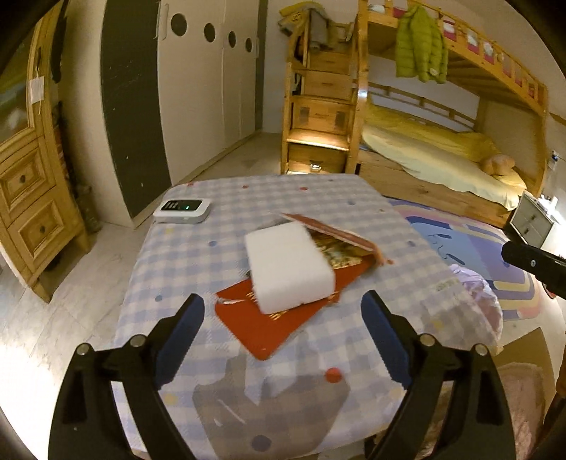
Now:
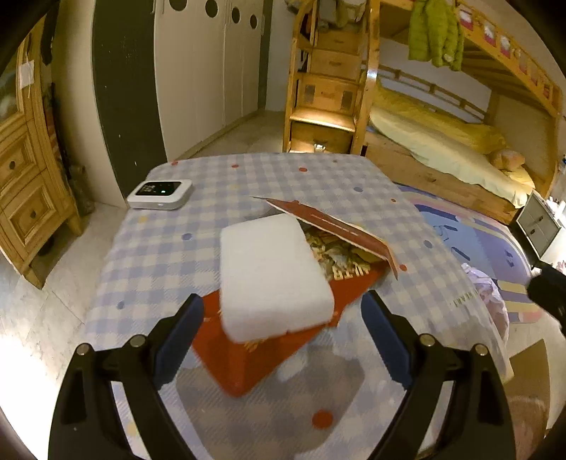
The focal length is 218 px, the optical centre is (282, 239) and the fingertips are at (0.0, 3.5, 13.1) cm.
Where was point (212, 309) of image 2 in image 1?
[240, 294]
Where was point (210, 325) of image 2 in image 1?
[241, 304]
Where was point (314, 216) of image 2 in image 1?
[314, 224]
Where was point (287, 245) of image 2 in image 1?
[298, 244]
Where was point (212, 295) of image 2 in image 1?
[238, 285]
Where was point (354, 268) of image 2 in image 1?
[349, 261]
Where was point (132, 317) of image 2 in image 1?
[170, 307]
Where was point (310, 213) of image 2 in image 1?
[311, 222]
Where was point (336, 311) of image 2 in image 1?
[336, 291]
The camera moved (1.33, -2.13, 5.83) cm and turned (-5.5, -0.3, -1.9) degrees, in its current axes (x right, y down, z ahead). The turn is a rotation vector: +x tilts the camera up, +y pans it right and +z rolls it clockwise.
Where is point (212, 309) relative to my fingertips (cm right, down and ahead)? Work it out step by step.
In image 1: (240, 294)
Lens distortion: small
Corrected for the turn = (240, 294) rotated by (5.5, 0.3, 1.9) degrees = (241, 271)
Disparity in y = 271 - 309 = -38 px
Pixels from centre = 271 - 239 = 32 px
Depth = (focal length * move down - pixels from centre * move ahead) / disparity = (218 * (-2.13) - 32 * 5.83) / (-38) = (-464.34 - 186.56) / (-38) = -650.9 / (-38) = 17.1 cm
Right of the camera ≈ -5.9 cm
Down from the camera ≈ 5.9 cm
Offset = (right, down, depth) - fingertips = (-5.9, 5.9, 17.1) - (0.0, 3.5, 13.1) = (-5.9, 2.4, 4.0) cm
Is that point where the fingertips would close? no
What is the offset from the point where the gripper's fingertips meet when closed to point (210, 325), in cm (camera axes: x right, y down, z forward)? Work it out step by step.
In image 1: (241, 304)
Lens distortion: small
Corrected for the turn = (241, 304) rotated by (5.5, 0.3, 1.9) degrees = (241, 280)
Disparity in y = 280 - 325 = -45 px
Pixels from centre = 280 - 239 = 41 px
Depth = (focal length * move down - pixels from centre * move ahead) / disparity = (218 * (-2.13) - 41 * 5.83) / (-45) = (-464.34 - 239.03) / (-45) = -703.37 / (-45) = 15.6 cm
Right of the camera ≈ -5.6 cm
Down from the camera ≈ 6.8 cm
Offset = (right, down, depth) - fingertips = (-5.6, 6.8, 15.6) - (0.0, 3.5, 13.1) = (-5.6, 3.3, 2.5) cm
Is that point where the fingertips would close? no
